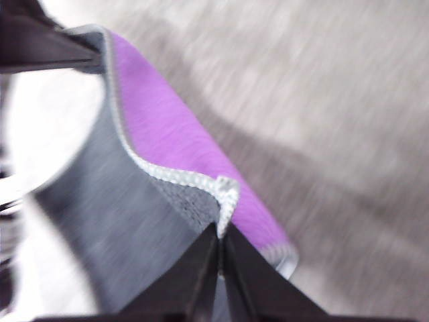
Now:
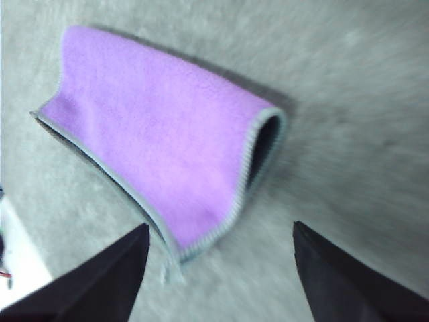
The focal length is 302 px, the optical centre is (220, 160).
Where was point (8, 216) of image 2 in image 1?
[22, 264]
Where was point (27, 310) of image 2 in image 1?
on the gripper
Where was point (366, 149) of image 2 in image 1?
out of view
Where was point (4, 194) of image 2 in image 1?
[22, 241]
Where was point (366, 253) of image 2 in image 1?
out of view
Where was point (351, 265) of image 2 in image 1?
on the gripper
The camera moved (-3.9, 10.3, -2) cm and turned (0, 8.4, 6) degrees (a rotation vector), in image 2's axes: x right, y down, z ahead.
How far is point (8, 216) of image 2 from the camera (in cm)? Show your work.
Match in image 1: (22, 264)
Lens distortion: small
With the camera's turn undone = (22, 264) rotated by (0, -8.4, -6) degrees = (-34, 301)
Disparity in y = 301 − 216 = 85 px
Pixels from centre = 301 − 160 = 141 px
Depth = (focal length × move down − pixels from centre × move ahead) ÷ disparity = (302 × 10.3 − 141 × (-2)) ÷ 85 = (3110.6 − (-282)) ÷ 85 = 3392.6 ÷ 85 = 39.9 cm
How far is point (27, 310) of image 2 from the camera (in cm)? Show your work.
Match in image 1: it moves with the camera, so can't triangulate
Depth ≈ 6.7 cm
